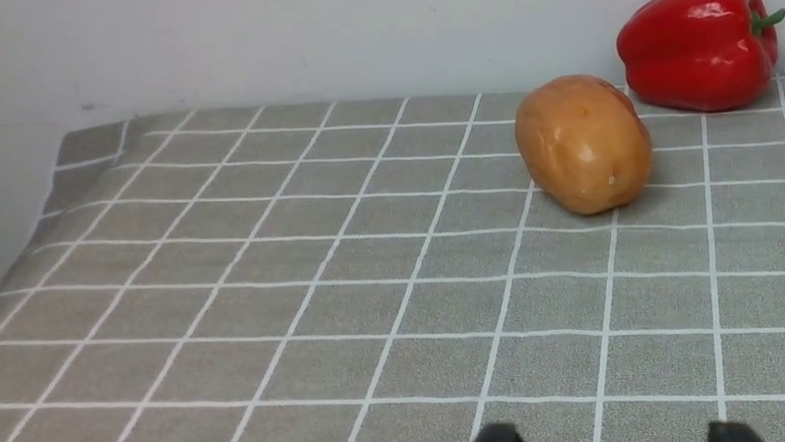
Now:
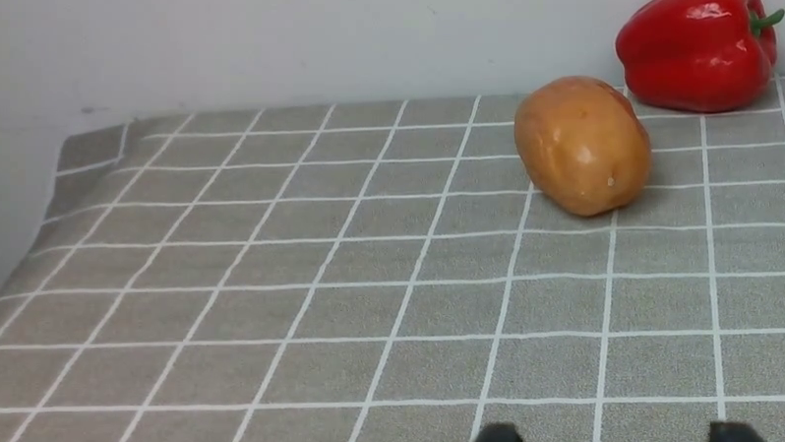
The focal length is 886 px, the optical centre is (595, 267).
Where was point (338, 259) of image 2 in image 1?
[339, 256]
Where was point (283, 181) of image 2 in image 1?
[284, 178]
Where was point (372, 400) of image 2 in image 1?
[372, 397]
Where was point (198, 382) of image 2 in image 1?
[197, 379]
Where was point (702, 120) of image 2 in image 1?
[703, 119]
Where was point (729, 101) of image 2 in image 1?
[730, 101]
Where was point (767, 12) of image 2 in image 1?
[769, 12]
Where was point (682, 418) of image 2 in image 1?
[682, 417]
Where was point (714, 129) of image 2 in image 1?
[715, 128]
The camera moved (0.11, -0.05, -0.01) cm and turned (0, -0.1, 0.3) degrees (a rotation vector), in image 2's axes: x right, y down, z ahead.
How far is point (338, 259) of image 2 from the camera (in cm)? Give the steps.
Match in image 1: (339, 256)
Lens distortion: small
Corrected for the turn = (339, 256) rotated by (0, 0.1, -0.3) degrees = (341, 257)
Disparity in x = 341 - 338 = 3 px, too small to triangulate
Depth by eye ~ 43.6 cm
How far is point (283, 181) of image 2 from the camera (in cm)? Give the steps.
Match in image 1: (284, 178)
Lens distortion: small
Corrected for the turn = (284, 178) rotated by (0, 0.1, -0.3) degrees = (285, 180)
Disparity in x = 285 - 283 = 2 px, too small to triangulate
Depth by eye ~ 50.0 cm
